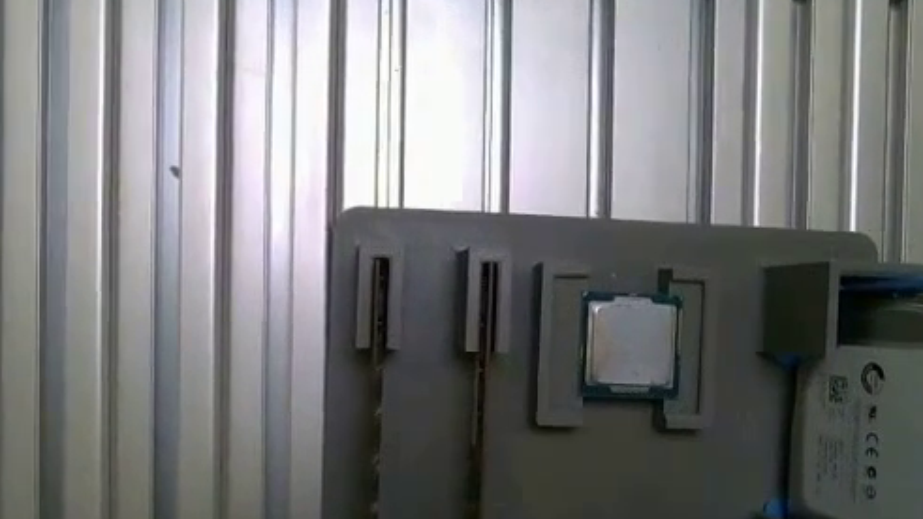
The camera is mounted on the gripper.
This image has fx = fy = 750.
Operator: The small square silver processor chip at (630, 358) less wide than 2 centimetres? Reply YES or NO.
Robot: NO
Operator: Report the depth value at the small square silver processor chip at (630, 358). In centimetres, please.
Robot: 25.9
